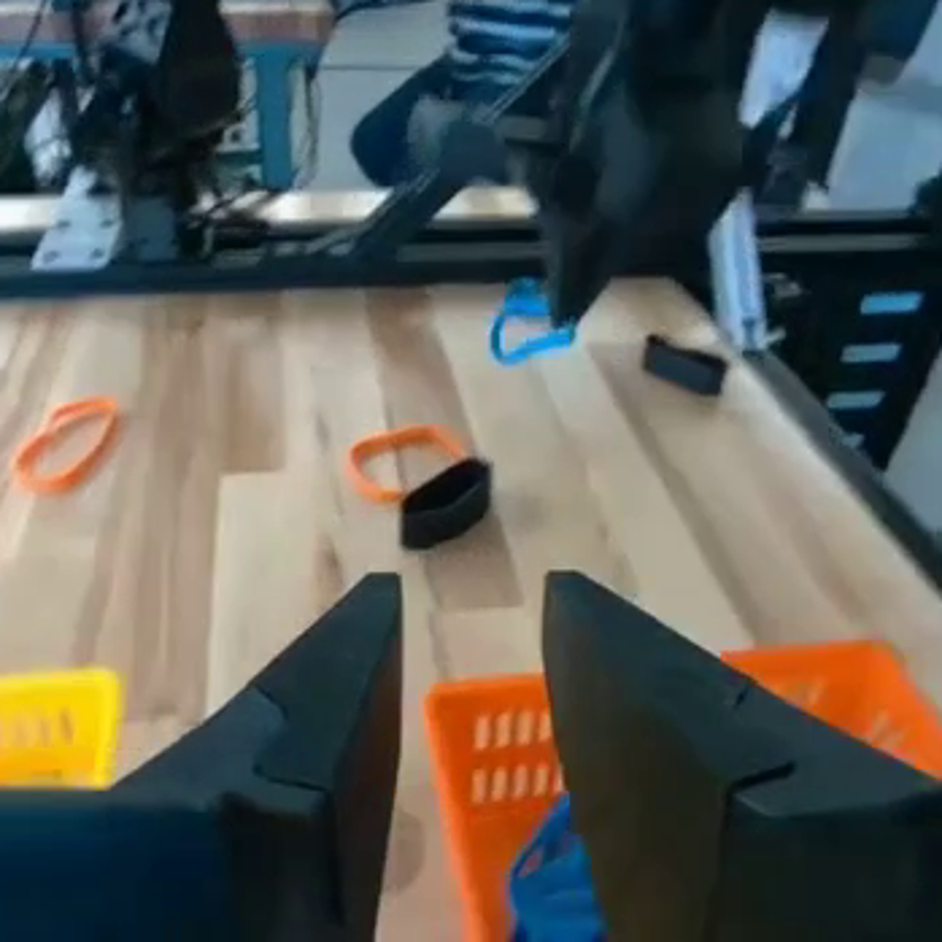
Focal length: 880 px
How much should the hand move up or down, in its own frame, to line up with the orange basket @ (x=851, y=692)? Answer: Go 0.11 meters down.
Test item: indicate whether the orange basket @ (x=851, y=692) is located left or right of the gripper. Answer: Looks like right.
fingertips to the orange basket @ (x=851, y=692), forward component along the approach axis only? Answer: The orange basket @ (x=851, y=692): 0.14 meters.
